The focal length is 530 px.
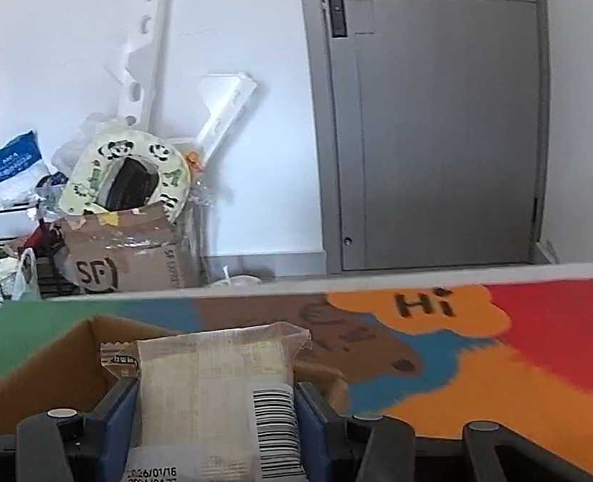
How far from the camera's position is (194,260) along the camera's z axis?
1.87 meters

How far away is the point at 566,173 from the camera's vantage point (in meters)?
1.65

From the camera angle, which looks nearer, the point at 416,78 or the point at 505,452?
the point at 505,452

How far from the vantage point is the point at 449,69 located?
1.72 meters

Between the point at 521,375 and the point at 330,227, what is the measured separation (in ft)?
5.25

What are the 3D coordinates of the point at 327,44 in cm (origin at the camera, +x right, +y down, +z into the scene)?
(11.6, -64.9, 169.7)

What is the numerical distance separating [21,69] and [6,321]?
161.2 centimetres

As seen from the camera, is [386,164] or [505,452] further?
[386,164]

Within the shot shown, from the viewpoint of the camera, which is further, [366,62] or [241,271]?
[241,271]

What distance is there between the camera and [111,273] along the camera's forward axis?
5.515 feet

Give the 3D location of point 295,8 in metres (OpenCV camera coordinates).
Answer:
(0.017, -0.761, 1.648)

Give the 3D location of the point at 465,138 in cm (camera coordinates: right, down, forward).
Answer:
(60.3, -36.0, 181.7)

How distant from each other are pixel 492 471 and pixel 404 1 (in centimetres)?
179.6

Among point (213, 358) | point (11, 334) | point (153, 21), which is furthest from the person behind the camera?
point (153, 21)

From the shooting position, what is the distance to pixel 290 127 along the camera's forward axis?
5.927 ft

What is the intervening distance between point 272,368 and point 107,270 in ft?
5.44

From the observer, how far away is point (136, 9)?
5.381ft

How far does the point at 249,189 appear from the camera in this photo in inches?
74.77

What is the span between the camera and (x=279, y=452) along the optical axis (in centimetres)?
11.6

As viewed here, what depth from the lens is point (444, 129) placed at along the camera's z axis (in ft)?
5.92

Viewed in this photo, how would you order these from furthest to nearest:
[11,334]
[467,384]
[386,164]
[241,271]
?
[241,271] → [386,164] → [11,334] → [467,384]

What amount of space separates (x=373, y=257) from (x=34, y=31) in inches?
59.14

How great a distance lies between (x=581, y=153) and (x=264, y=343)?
66.61 inches
